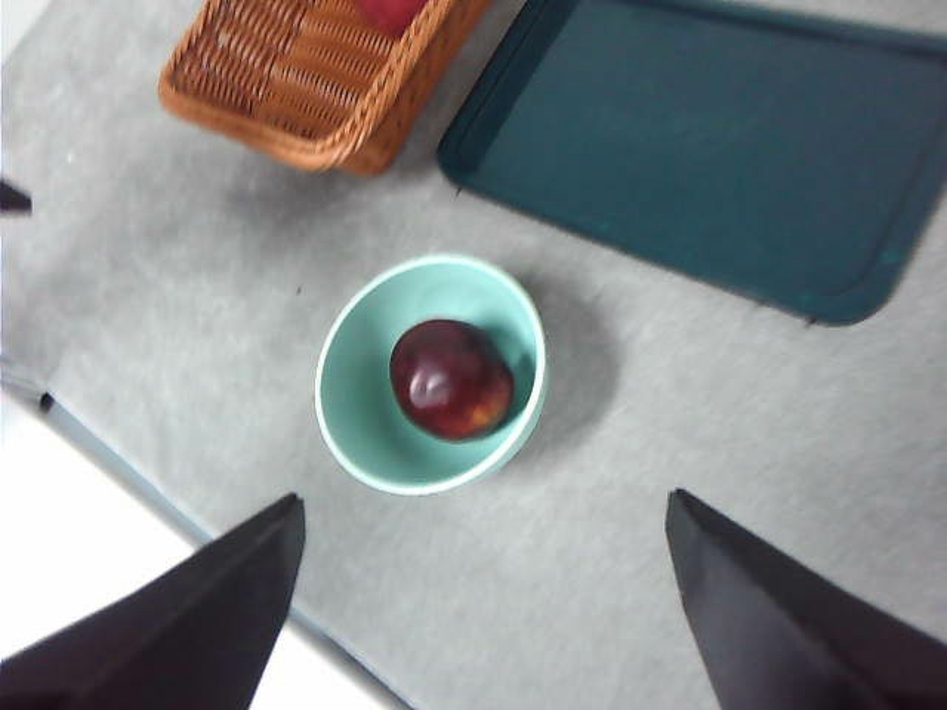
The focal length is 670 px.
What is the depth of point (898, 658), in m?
0.07
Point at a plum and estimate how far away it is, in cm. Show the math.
Pixel: (452, 379)
Endpoints: (411, 327), (486, 432)
Size in the image = sqrt((486 - 411)^2 + (432 - 327)^2) = 129 px
Real size ≈ 6.3 cm
Depth = focal length * real size / size in the image = 670 * 6.3 / 129 = 32.7 cm
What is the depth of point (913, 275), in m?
0.31
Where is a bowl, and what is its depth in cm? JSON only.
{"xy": [351, 388], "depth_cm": 35.6}
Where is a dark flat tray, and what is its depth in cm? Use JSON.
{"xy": [710, 148], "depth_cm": 36.1}
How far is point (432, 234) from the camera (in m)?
0.41
